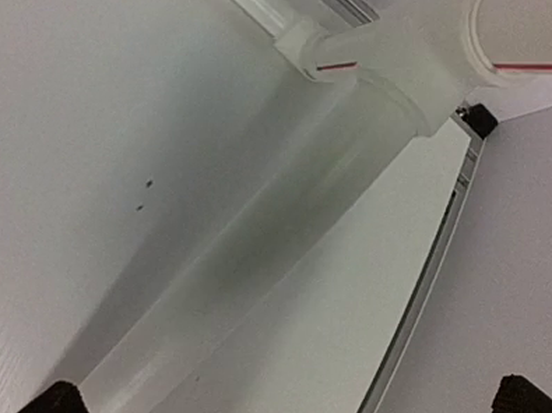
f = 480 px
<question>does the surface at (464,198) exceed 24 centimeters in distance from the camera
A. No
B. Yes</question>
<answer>B</answer>
